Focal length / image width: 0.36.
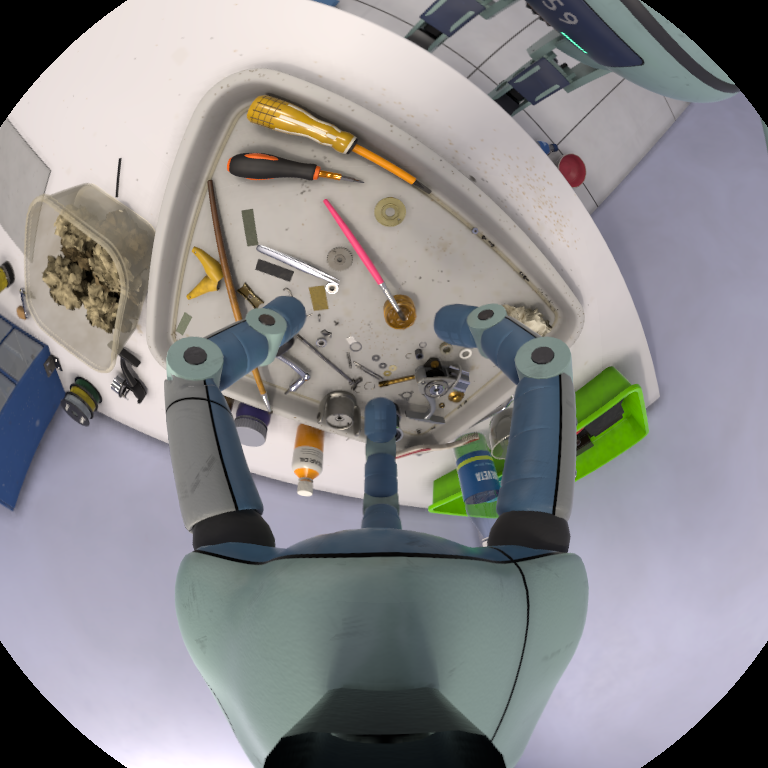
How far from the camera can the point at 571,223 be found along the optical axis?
210 mm

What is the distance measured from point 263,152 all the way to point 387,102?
4.20 inches

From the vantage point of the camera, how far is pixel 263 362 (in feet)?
0.325

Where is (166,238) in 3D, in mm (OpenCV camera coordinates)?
(-199, -133, 175)

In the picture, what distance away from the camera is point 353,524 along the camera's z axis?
2.039 feet

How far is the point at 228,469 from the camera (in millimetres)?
52

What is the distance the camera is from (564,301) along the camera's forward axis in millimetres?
258

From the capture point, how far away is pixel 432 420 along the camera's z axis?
15.60 inches

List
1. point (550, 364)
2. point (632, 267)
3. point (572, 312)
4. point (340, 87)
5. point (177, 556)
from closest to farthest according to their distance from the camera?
point (550, 364) → point (340, 87) → point (572, 312) → point (177, 556) → point (632, 267)

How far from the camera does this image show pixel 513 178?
18.3cm

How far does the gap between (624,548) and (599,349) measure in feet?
1.760

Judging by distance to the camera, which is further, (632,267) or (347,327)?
(632,267)

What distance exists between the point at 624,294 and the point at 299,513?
729mm

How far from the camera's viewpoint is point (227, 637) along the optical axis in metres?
0.023

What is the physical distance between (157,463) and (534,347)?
0.645m

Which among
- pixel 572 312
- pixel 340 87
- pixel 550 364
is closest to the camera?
pixel 550 364

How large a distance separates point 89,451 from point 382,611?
0.681 metres

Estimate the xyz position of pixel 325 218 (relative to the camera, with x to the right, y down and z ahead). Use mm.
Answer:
(-50, -143, 207)

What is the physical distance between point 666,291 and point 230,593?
103.3 cm

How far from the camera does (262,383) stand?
318mm

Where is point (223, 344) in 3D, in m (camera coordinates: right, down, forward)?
(-0.049, -0.012, 0.074)

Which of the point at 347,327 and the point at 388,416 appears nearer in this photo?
the point at 388,416

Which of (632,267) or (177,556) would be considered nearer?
(177,556)
